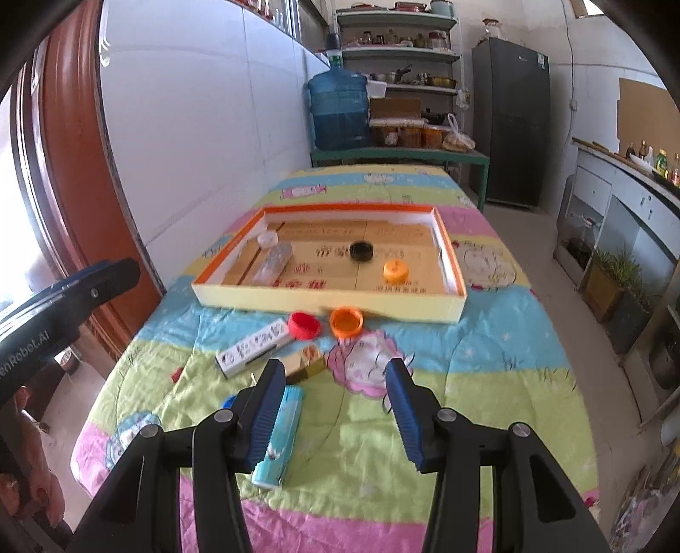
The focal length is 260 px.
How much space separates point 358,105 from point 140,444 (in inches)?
49.44

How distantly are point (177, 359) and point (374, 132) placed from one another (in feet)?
3.896

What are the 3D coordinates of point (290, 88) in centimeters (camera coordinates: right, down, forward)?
(-17.2, -76.7, 71.8)

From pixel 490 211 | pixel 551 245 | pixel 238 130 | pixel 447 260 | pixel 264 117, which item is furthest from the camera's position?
pixel 490 211

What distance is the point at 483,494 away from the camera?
0.120 meters

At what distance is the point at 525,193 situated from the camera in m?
1.683

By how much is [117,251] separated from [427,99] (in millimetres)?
2471

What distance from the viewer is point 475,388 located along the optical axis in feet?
0.611

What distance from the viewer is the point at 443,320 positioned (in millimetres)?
242

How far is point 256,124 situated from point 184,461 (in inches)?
27.97

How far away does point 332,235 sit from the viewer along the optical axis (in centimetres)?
39.1

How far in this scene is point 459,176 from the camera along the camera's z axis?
6.259 ft

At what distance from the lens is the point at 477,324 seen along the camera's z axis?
238 mm

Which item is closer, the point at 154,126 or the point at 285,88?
the point at 154,126

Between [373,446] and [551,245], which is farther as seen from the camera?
[551,245]

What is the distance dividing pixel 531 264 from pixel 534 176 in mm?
1098

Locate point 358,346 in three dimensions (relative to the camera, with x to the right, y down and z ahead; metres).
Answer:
(0.018, 0.044, 0.231)

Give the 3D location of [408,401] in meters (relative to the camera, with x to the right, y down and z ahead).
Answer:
(0.025, 0.037, 0.086)

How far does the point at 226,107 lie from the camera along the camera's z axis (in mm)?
406

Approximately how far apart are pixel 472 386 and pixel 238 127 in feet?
2.081

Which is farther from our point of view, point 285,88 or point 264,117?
point 285,88

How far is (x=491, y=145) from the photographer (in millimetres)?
1516

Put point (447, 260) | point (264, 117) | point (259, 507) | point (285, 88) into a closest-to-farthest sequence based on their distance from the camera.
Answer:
point (259, 507) → point (447, 260) → point (264, 117) → point (285, 88)
